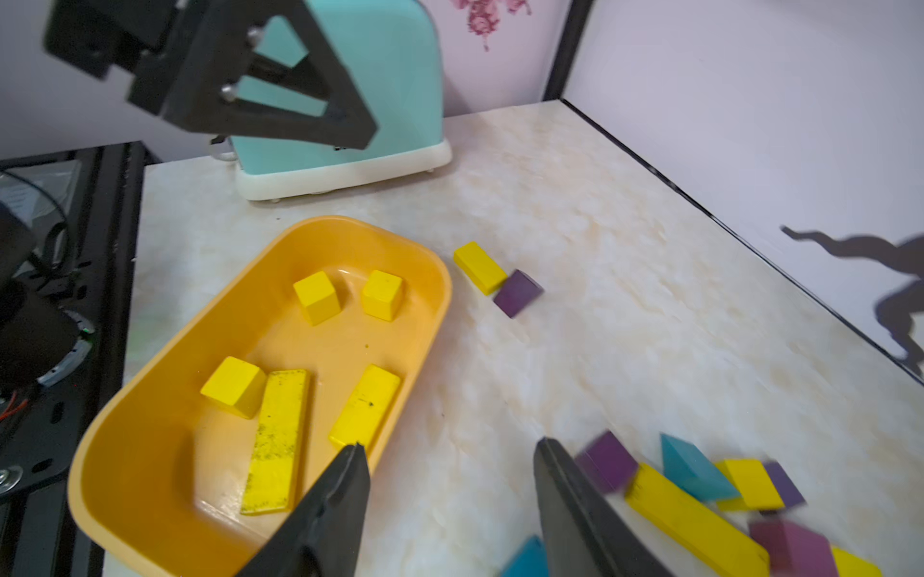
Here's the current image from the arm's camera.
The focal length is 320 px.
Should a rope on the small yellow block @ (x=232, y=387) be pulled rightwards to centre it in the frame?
yes
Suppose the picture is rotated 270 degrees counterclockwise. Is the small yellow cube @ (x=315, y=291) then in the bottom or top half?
top
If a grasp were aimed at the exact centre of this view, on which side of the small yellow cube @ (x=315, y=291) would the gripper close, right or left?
right
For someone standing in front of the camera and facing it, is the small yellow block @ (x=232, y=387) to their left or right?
right
